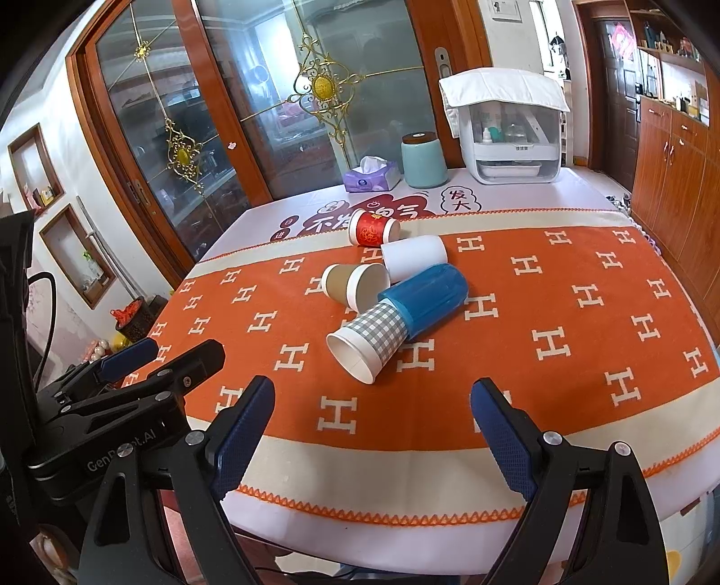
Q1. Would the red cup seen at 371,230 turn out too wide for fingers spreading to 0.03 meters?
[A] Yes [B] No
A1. A

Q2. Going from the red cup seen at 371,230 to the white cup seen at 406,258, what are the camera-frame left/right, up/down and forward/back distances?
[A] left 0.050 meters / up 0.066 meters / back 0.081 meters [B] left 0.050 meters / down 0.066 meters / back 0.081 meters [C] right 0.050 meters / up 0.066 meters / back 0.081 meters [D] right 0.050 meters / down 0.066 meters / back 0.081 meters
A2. D

